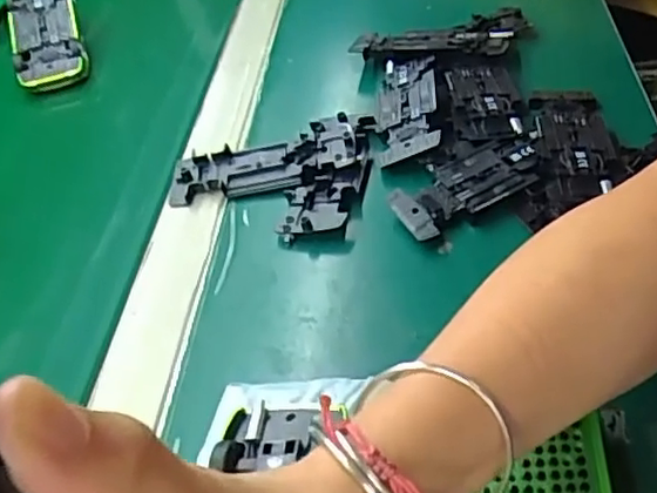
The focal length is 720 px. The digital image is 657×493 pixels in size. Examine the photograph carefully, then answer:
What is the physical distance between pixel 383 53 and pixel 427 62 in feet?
0.15

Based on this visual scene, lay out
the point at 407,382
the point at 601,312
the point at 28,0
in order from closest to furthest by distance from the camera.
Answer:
1. the point at 407,382
2. the point at 601,312
3. the point at 28,0

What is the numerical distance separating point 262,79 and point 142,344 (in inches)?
10.50

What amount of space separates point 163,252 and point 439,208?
0.17m

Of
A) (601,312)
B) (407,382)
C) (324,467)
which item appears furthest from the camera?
(601,312)

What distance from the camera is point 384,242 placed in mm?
453

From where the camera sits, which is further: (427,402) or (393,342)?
(393,342)

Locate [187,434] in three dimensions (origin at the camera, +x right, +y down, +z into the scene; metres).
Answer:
(-0.065, 0.090, 0.379)

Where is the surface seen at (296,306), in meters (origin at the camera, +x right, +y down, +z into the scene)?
(-0.016, 0.033, 0.423)

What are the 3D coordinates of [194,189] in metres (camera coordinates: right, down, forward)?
(-0.086, -0.039, 0.506)

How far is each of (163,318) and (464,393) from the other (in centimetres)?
24.0

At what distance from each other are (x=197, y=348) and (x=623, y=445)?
0.23 metres

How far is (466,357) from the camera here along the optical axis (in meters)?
0.24

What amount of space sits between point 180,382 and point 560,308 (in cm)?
22.2

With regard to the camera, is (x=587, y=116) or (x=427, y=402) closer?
(x=427, y=402)

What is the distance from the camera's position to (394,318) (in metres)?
0.40

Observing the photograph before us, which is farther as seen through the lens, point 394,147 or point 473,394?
point 394,147

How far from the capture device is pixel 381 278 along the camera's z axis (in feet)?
1.41

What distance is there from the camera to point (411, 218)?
43.8 cm

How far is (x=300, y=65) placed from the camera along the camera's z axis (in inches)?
24.57

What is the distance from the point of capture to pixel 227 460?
30.3cm

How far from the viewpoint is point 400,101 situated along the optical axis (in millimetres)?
516

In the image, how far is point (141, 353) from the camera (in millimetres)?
420
